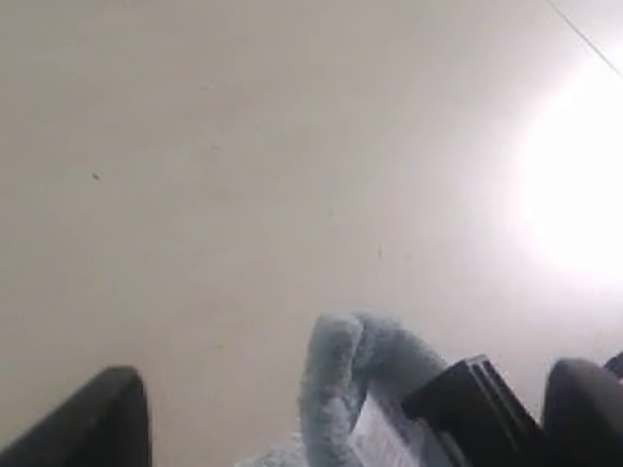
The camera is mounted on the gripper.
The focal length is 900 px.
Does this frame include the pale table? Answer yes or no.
Yes.

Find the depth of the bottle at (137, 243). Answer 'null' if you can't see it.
null

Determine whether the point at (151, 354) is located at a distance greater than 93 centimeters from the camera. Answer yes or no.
No.

